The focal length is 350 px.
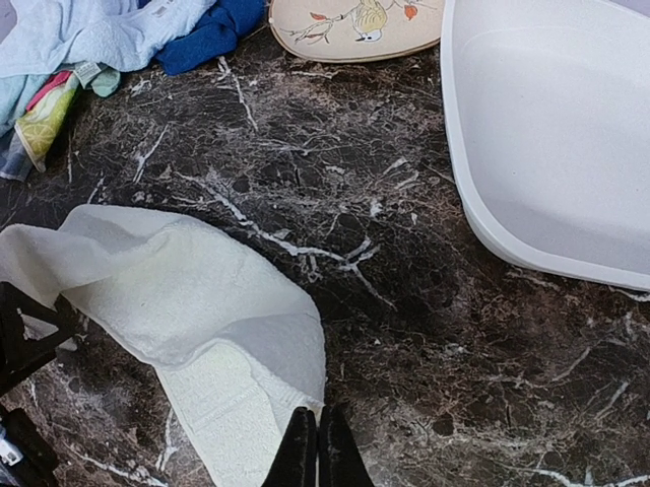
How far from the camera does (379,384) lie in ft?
0.747

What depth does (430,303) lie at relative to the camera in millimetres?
237

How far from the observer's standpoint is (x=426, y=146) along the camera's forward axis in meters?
0.271

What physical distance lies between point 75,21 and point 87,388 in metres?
0.416

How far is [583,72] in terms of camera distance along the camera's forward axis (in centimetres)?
25.7

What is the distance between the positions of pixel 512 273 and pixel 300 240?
0.540ft

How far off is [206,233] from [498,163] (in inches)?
9.59

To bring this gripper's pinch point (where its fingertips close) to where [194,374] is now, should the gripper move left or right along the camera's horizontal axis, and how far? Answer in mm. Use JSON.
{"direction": "left", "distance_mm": 95}

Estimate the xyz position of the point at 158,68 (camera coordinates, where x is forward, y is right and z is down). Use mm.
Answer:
(362, -193, -217)

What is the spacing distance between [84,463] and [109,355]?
0.122 metres

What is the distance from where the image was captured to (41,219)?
33.3cm

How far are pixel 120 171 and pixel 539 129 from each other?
1.355ft

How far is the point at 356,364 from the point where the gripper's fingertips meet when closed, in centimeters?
14.7

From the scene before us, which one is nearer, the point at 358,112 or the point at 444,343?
the point at 444,343

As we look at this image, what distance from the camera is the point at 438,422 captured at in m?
0.212

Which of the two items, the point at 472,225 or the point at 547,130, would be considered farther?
the point at 547,130

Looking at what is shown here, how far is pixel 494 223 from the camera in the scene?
166 millimetres

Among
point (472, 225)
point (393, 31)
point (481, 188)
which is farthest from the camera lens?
point (393, 31)

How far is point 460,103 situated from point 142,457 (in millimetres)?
366

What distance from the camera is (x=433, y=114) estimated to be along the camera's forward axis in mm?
279

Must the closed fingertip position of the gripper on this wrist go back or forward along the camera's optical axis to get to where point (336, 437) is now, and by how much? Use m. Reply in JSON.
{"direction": "back", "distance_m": 0.020}

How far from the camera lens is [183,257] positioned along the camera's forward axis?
10.47 inches

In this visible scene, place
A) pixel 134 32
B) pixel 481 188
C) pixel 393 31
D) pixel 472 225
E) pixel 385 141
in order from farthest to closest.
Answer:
1. pixel 134 32
2. pixel 393 31
3. pixel 385 141
4. pixel 481 188
5. pixel 472 225

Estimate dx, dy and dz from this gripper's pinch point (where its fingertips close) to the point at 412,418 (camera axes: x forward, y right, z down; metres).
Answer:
(0.123, 0.068, 0.070)

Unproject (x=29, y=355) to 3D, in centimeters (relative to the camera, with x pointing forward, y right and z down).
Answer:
(18.6, -20.9, 8.2)

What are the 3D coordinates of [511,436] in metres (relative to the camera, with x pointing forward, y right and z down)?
(0.198, 0.142, 0.139)
